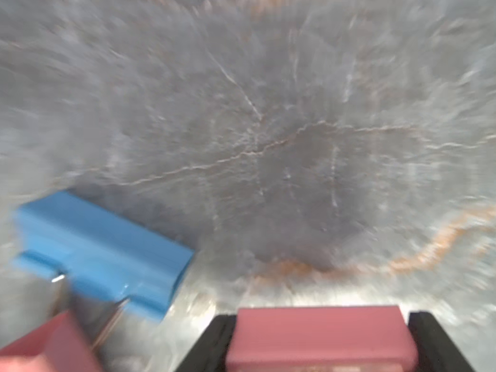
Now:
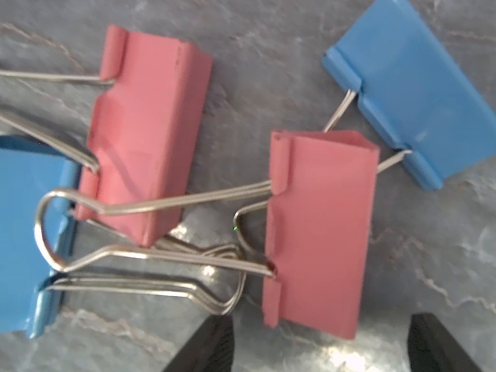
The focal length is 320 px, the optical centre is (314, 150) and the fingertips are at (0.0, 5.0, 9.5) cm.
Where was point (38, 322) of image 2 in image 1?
out of view
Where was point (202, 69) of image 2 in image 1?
out of view
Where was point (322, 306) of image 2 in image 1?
out of view
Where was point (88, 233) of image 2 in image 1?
out of view
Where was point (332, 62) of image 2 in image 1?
[21, 265]
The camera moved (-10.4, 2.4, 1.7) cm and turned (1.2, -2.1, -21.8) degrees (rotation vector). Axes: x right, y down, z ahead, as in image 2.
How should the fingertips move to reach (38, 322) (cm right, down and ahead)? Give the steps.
Match in image 1: out of view, so can't triangulate
Depth by eye ~ 9.3 cm
Right of the camera ~ -8.1 cm
Down from the camera ~ 4.7 cm
From the fingertips = (right, down, depth) - fingertips = (-8.1, 4.7, 9.3) - (0.0, 5.0, 9.5) = (-8.1, -0.3, -0.2) cm
Between the fingers? no
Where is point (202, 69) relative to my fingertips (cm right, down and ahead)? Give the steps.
Match in image 1: out of view, so can't triangulate
Depth by eye ~ 9.0 cm
Right of the camera ~ -3.2 cm
Down from the camera ~ -2.1 cm
From the fingertips = (right, down, depth) - fingertips = (-3.2, -2.1, 9.0) - (0.0, 5.0, 9.5) = (-3.2, -7.1, -0.5) cm
Between the fingers? no
